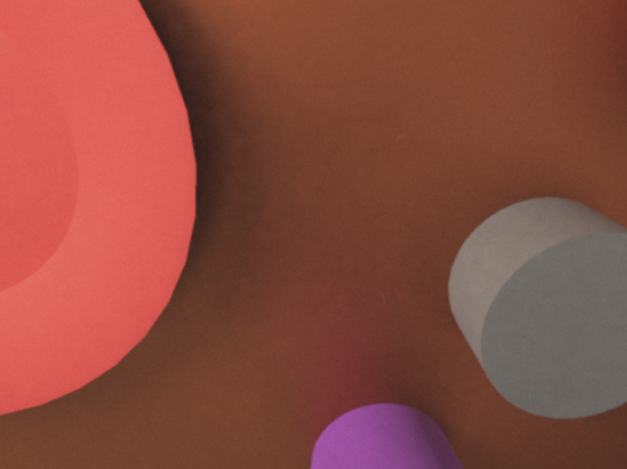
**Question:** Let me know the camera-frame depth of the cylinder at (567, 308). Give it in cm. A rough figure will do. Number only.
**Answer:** 13

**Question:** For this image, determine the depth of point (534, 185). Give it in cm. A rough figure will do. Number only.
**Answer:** 15

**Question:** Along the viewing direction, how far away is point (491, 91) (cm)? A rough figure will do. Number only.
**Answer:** 14

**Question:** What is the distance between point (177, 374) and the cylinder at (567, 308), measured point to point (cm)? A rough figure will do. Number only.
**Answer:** 12

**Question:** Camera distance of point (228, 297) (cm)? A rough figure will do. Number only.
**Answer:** 16

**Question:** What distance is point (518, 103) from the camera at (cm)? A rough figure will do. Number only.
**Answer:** 14

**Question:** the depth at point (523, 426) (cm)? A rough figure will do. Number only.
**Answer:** 18

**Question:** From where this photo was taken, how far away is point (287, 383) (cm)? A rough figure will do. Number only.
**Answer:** 17

